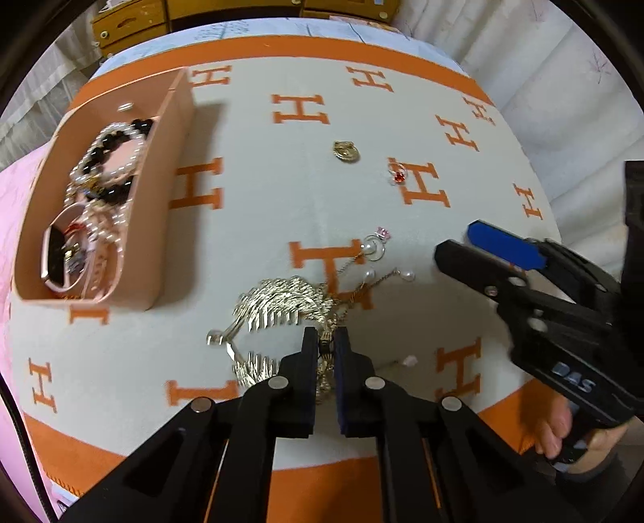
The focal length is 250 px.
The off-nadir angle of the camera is 19°.
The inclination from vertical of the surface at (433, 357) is 90°.
